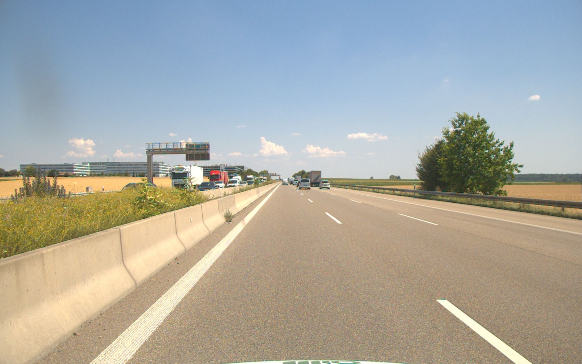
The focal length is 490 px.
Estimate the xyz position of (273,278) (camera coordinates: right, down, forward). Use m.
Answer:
(-0.35, 1.48, 7.70)

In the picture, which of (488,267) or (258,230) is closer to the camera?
(488,267)

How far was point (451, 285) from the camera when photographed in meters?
7.27

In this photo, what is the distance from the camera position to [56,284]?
15.8ft

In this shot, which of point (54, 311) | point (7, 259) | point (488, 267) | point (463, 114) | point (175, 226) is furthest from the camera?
point (463, 114)

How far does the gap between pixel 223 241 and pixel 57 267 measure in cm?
750

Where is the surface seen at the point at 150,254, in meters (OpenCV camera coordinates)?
(-2.39, 1.19, 8.07)

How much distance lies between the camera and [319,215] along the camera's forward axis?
21.5 meters

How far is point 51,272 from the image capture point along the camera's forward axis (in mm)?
4724

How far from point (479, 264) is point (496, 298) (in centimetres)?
302

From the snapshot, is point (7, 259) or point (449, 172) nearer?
point (7, 259)

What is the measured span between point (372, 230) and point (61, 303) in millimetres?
11800

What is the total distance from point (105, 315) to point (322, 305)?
250cm

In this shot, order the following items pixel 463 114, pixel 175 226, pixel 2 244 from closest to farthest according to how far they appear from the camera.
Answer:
1. pixel 2 244
2. pixel 175 226
3. pixel 463 114

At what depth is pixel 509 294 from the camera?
22.3ft

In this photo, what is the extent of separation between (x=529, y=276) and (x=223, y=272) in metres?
5.07

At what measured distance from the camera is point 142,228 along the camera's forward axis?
25.8 feet

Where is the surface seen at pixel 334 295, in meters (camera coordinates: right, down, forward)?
(0.52, 1.49, 6.59)

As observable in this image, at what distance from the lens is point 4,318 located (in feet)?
12.8

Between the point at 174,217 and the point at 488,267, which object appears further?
the point at 174,217

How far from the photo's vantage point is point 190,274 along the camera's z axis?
7.92m

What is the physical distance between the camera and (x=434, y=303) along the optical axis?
6212 millimetres

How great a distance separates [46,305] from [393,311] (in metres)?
3.75
